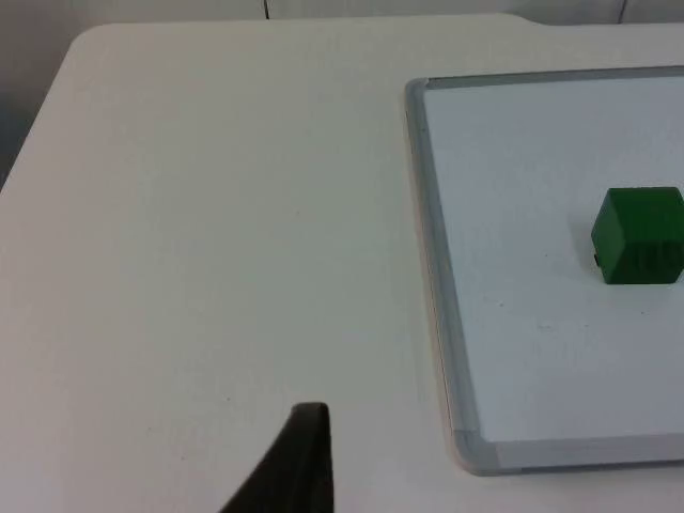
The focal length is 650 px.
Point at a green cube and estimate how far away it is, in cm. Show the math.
Location: (639, 235)
Edges: (637, 187), (637, 283)
Size in the image = 283 - 187 = 96 px
Physical size ≈ 6.7 cm
Distance = focal length * physical size / size in the image = 650 * 6.7 / 96 = 45.4 cm
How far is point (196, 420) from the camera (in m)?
0.415
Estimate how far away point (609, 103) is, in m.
0.606
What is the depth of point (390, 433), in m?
0.406
